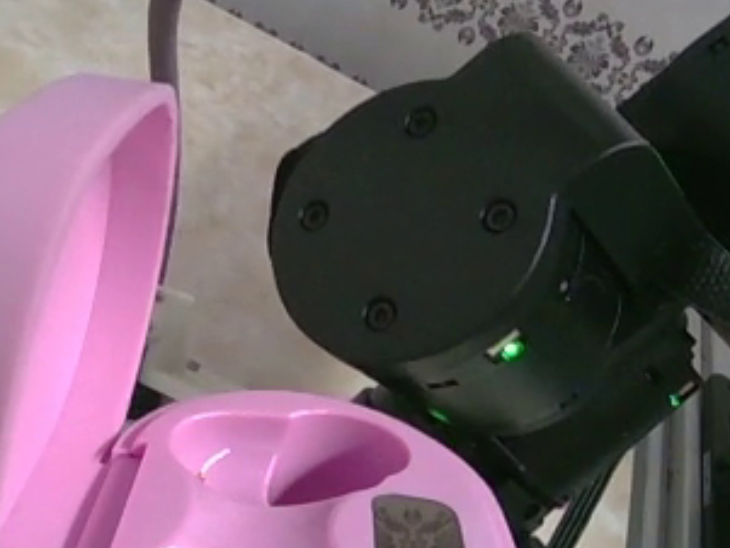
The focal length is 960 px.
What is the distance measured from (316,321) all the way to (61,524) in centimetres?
10.0

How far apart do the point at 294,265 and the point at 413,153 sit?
31 millimetres

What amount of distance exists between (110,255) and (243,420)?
23 mm

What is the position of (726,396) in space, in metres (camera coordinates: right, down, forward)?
(0.215, 0.074, 0.586)

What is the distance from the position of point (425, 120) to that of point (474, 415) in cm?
5.8

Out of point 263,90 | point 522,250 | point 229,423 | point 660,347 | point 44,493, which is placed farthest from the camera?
point 263,90

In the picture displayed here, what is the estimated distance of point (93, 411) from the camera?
9.4cm

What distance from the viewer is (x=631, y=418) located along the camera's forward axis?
0.24 m

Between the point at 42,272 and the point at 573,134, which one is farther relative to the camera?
the point at 573,134

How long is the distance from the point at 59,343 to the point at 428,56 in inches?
28.20

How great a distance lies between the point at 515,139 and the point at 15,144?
120 millimetres

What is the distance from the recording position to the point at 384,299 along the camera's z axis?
0.17 m

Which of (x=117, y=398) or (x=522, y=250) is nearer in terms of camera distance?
(x=117, y=398)

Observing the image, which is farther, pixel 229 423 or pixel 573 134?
pixel 573 134

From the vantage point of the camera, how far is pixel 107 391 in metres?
0.10

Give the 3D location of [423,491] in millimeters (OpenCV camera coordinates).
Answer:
(6, 21, 93)

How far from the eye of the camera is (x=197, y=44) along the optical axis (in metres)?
0.66

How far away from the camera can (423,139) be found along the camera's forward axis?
0.18m

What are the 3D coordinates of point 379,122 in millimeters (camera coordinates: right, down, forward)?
(2, -29, 186)

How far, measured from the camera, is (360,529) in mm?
84

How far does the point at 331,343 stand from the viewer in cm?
17.5

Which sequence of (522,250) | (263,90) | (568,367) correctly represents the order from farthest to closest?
(263,90)
(568,367)
(522,250)

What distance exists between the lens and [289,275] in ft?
0.61
